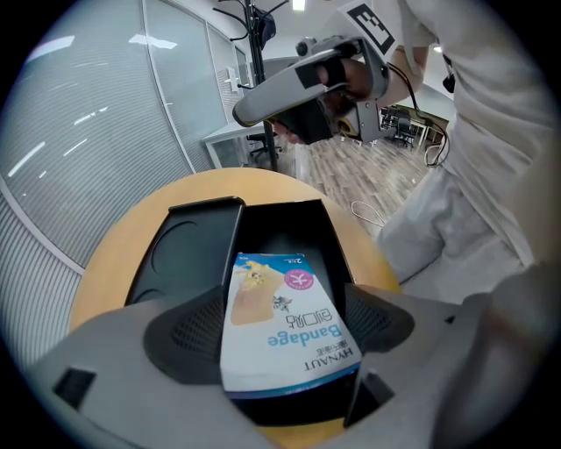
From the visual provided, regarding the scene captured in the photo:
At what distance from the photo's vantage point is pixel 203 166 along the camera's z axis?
120.1 cm

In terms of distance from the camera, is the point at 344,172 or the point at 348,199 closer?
the point at 348,199

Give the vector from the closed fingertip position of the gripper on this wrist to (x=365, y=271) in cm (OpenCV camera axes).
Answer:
(10.8, 1.5, 5.3)

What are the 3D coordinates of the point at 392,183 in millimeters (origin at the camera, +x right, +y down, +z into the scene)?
(1451, -524, 1418)

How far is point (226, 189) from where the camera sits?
353 mm

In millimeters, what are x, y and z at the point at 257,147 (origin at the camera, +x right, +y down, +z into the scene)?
(-522, -1553, 2474)

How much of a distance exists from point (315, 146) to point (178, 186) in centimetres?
263.3

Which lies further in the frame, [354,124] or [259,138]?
[259,138]

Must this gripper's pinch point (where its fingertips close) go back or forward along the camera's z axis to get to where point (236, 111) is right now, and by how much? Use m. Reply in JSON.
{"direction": "back", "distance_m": 0.020}

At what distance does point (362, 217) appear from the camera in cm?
113.1

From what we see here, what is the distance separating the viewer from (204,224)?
0.165m

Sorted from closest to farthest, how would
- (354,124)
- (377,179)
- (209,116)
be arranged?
(354,124) < (209,116) < (377,179)

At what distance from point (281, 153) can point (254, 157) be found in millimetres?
515

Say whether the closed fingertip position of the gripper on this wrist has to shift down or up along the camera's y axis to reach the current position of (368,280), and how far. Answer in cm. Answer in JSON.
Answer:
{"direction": "down", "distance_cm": 2.5}

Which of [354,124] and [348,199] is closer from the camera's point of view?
[354,124]

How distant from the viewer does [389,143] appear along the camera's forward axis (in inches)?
98.81

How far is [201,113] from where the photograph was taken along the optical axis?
3.383 feet

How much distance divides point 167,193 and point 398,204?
6.161ft

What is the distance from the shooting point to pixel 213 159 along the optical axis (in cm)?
128.4

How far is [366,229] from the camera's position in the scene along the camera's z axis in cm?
103.6

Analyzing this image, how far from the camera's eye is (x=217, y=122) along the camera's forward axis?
136.0 cm

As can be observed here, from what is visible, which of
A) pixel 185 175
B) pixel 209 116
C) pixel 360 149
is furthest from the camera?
pixel 360 149

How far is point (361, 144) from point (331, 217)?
3255 millimetres

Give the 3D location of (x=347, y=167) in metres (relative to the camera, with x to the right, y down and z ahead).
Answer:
(0.961, -0.834, 1.759)

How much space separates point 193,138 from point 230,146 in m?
0.702

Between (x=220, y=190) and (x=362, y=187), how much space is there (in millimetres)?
1590

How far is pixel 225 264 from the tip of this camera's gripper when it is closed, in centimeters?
7.0
